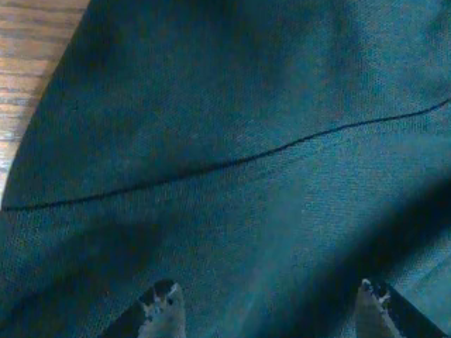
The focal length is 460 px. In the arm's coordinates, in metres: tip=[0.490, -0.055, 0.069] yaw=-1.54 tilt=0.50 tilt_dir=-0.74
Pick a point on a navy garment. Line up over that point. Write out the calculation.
Navy garment: at (272, 155)
Going straight down, the gripper lands at: (200, 218)
Error right in the image: about 0.026 m
Error up in the image: about 0.021 m
Image right, in the arm's axes = (cos(yaw), sin(yaw)) = (cos(-1.54), sin(-1.54)) = (0.031, -1.000)
Image up, in the arm's axes = (-sin(yaw), cos(yaw)) = (1.000, 0.031)
Move = error right * image right + error up * image up = 0.026 * (0.031, -1.000) + 0.021 * (1.000, 0.031) = (0.022, -0.025) m
Target = tip + move = (0.490, -0.055) + (0.022, -0.025) = (0.512, -0.080) m
Length of the move = sqrt(0.022^2 + (-0.025)^2) = 0.033 m
Already lined up (within 0.02 m)? 0.033 >= 0.02, so no
